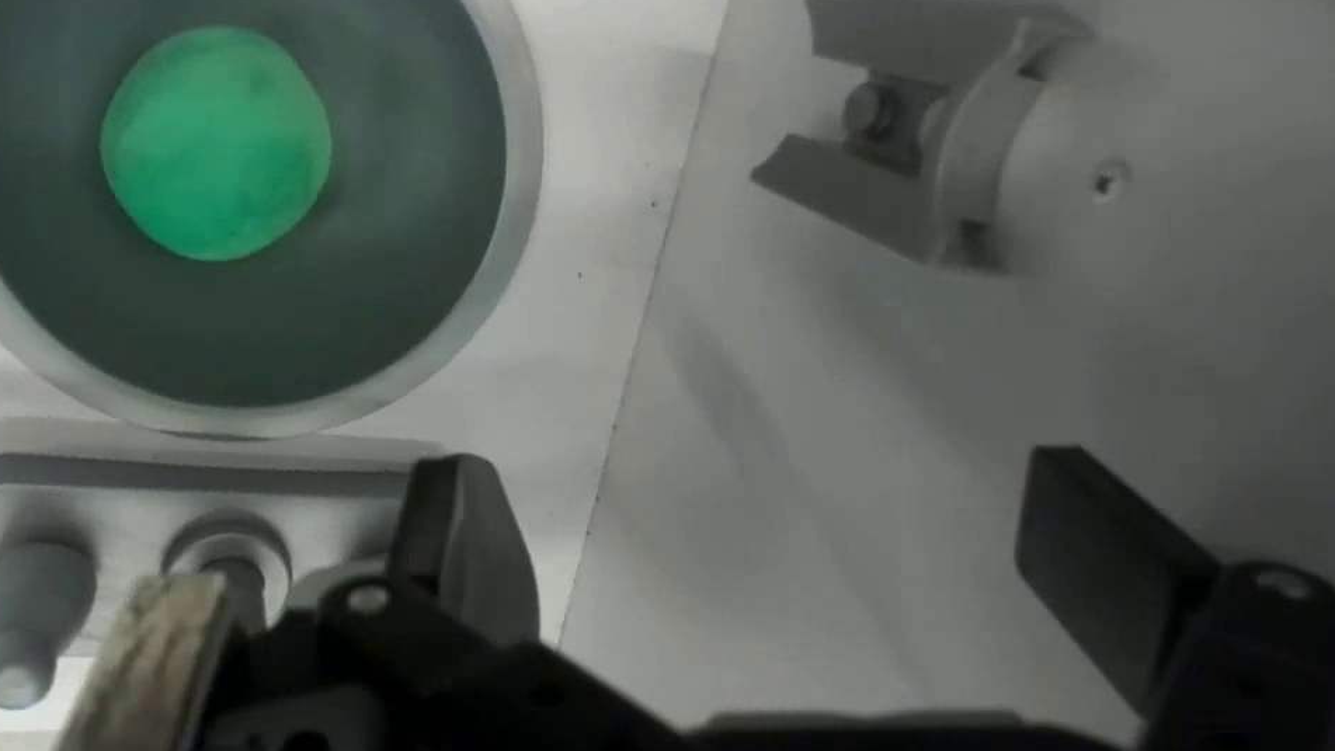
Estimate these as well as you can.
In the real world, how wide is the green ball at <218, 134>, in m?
about 0.063 m

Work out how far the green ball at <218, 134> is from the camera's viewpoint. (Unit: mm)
about 281 mm

